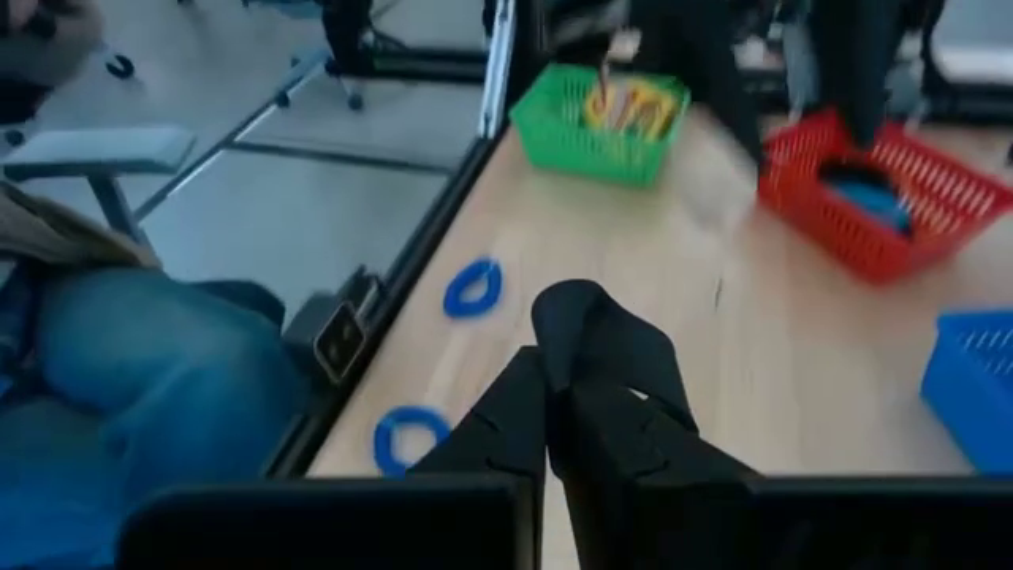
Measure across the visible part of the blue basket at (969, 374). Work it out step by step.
Actual size ≈ 7.9 cm
Opposite edges: (967, 314), (967, 455)
Size in pixels = 455 - 314 = 141 px
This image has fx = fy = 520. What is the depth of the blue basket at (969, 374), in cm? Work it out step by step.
Depth = focal length × actual size / size in pixels = 520 × 7.9 / 141 = 29.1 cm
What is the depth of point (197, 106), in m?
2.55
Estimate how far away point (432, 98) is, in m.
2.40
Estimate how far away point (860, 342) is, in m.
0.35
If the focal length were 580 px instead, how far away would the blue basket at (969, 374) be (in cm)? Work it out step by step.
Depth = focal length × actual size / size in pixels = 580 × 7.9 / 141 = 32.5 cm
